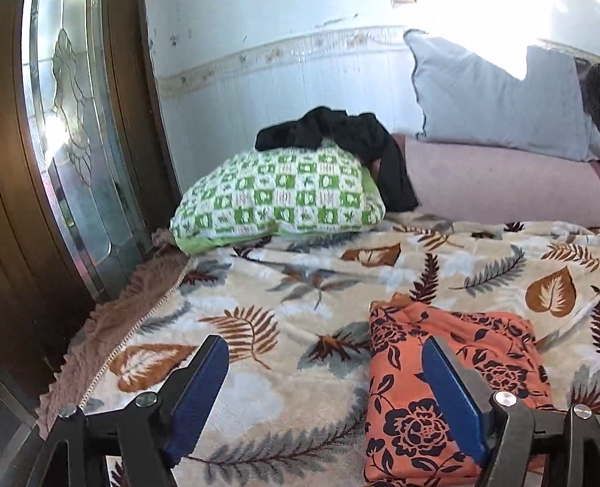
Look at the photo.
Is the spot at [275, 254] located more distant from the camera compared to the spot at [382, 279]? Answer yes or no. -> Yes
What's the depth of the spot at [301, 70] in this frame (cm)? -> 92.4 centimeters
Of the spot at [91, 277] and the spot at [164, 38], which sits deeper in the scene? -> The spot at [164, 38]
Which sits further from the lens, the spot at [569, 345] or the spot at [347, 66]? -> The spot at [347, 66]
